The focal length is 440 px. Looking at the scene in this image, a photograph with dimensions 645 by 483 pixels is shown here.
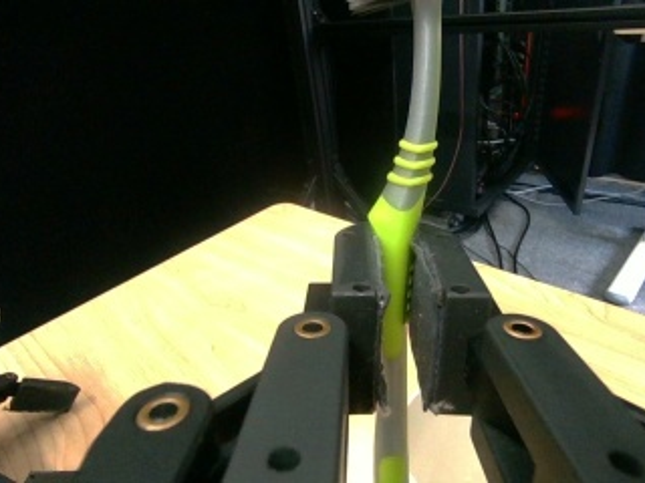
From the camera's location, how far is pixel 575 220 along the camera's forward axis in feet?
5.469

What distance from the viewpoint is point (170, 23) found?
105.0 centimetres

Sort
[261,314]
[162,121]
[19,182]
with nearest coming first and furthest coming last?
[261,314] → [19,182] → [162,121]

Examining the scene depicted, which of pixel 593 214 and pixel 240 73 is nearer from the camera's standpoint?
pixel 240 73

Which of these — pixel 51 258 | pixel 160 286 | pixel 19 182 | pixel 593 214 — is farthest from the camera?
pixel 593 214

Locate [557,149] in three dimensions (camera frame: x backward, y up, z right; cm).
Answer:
(-165.3, 35.9, 91.9)

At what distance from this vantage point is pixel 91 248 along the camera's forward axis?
3.318 ft

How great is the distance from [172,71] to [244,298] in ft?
2.718

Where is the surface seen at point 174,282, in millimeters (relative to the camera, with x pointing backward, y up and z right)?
(-503, -46, -165)

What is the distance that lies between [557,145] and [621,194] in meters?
0.391

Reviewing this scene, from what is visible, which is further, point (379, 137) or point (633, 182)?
point (633, 182)

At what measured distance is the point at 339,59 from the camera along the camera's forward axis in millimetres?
1506

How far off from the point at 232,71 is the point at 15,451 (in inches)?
43.12

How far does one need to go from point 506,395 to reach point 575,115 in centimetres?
171.0

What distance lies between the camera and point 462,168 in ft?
5.108

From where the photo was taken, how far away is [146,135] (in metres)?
1.060

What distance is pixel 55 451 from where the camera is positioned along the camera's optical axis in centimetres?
32.9

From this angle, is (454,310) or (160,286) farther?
(160,286)

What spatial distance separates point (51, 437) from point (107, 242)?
0.766 meters

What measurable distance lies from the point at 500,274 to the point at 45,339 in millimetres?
459

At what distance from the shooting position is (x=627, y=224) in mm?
1587

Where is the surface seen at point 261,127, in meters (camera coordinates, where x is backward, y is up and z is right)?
(-1.368, 0.352, -0.187)

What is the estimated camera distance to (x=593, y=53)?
4.321ft
